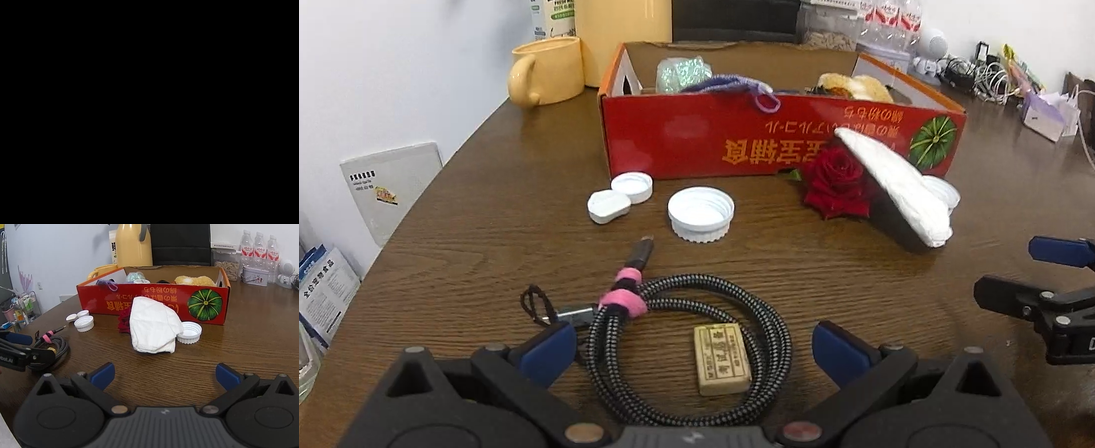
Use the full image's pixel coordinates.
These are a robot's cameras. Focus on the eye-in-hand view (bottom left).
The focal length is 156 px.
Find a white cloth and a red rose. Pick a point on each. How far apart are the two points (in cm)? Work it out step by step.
White cloth: pixel (154, 326), depth ≈ 21.9 cm
Red rose: pixel (123, 321), depth ≈ 25.5 cm
Gap across the image ≈ 5.6 cm
Depth gap = 25.5 - 21.9 = 3.6 cm
Distance = √(gap across the image² + depth gap²) = √(5.6² + 3.6²) = 6.7 cm
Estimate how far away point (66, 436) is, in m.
0.03
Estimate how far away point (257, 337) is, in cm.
23.0
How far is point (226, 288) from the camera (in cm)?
22.9
